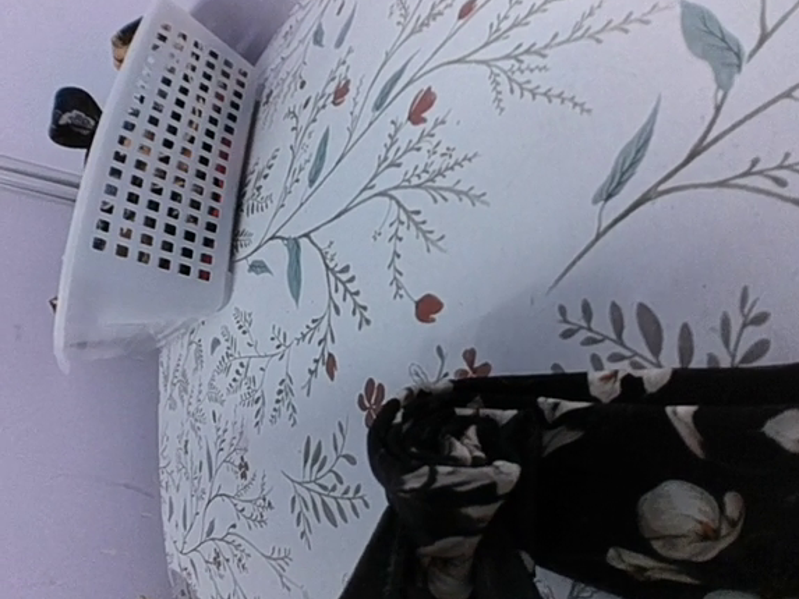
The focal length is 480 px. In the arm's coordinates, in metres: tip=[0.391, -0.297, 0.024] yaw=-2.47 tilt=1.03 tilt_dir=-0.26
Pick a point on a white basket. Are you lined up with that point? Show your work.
White basket: pixel (149, 238)
Spot straight below the gripper: (502, 509)
Gap right in the picture ≈ -0.192 m
Gap up in the picture ≈ 0.115 m
Picture right, in the arm's axes = (cos(yaw), sin(yaw)) = (cos(-2.47), sin(-2.47)) = (-0.783, -0.622)
Picture up, in the arm's axes = (-sin(yaw), cos(yaw)) = (0.622, -0.783)
Move = gap right × picture right + gap up × picture up = -0.192 × (-0.783, -0.622) + 0.115 × (0.622, -0.783) = (0.222, 0.029) m
New position = tip + move = (0.391, -0.297) + (0.222, 0.029) = (0.613, -0.268) m
Length of the move = √(0.222² + 0.029²) = 0.224 m
Lined up (within 0.02 m)? 0.224 ≥ 0.02, so no
